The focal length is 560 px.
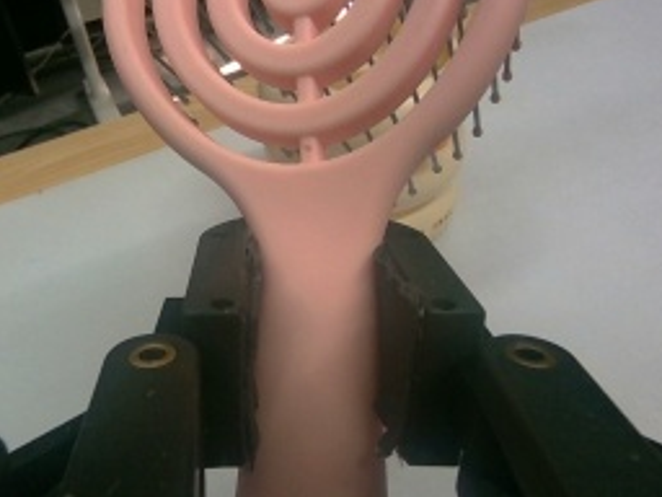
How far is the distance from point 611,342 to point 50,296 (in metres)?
0.28

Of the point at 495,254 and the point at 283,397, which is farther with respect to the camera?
the point at 495,254

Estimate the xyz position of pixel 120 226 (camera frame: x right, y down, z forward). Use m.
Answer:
(-0.128, -0.013, 0.328)

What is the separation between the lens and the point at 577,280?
29.4 cm

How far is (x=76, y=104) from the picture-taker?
5.398 feet

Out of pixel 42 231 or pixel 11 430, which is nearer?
pixel 11 430

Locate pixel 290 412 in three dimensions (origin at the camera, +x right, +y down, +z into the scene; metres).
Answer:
(-0.006, 0.025, 0.086)

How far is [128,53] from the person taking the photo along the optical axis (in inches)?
3.64

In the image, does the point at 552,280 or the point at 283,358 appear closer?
the point at 283,358

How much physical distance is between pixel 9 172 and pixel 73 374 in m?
0.23

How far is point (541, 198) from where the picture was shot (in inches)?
13.32

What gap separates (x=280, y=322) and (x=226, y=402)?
18mm

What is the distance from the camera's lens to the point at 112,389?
0.207ft

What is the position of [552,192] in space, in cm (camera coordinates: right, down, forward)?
(12.5, -3.2, 34.2)

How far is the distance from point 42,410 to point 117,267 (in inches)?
3.55

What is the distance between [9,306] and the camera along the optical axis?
28.3cm

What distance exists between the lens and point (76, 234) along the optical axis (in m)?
0.32

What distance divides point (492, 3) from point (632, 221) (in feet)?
0.91

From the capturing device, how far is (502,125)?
392mm

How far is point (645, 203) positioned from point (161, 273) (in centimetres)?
27.0

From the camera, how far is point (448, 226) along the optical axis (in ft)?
1.06

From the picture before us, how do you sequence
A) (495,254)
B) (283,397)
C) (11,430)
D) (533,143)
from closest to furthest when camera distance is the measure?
(283,397) → (11,430) → (495,254) → (533,143)

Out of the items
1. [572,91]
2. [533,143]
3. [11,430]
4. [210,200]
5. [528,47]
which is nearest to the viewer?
[11,430]
